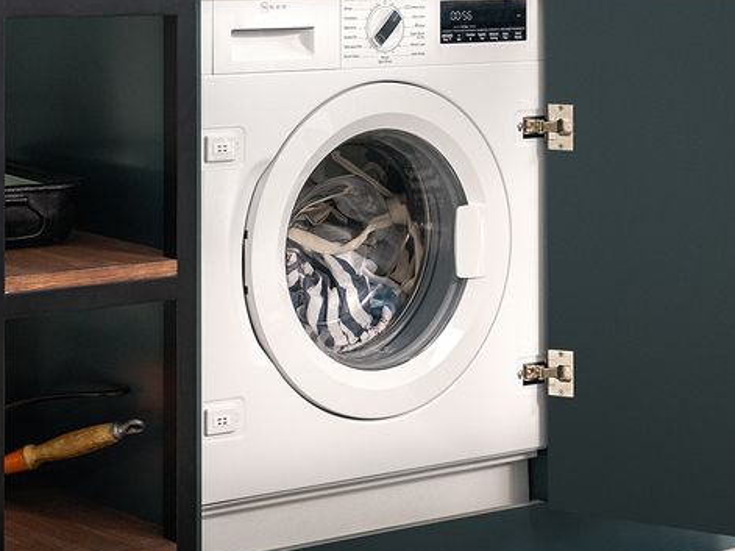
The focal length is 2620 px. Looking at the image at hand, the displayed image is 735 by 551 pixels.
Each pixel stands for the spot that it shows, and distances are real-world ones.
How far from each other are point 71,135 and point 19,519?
22.8 inches

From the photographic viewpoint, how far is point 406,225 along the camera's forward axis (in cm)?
416

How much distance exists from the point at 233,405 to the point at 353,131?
453 millimetres

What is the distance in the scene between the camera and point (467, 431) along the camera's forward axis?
416 cm

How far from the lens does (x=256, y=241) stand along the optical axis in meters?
3.79

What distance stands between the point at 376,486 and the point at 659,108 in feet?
2.43

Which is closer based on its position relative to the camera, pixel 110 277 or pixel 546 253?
pixel 110 277

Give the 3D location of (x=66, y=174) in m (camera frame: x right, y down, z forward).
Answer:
(-0.45, -0.15, 3.94)

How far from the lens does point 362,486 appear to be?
4057mm

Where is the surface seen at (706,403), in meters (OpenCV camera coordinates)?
(0.50, 0.19, 3.88)

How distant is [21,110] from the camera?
4.08 metres

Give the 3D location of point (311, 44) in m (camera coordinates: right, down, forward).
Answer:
(-0.08, -0.34, 3.82)

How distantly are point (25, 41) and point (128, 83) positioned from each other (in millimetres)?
360

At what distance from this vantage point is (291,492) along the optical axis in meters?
3.92

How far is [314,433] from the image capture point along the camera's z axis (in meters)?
3.94

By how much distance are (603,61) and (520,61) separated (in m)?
0.20

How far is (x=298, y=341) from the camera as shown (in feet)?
12.7

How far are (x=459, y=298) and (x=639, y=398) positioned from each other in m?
0.35

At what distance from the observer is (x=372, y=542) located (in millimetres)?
4046
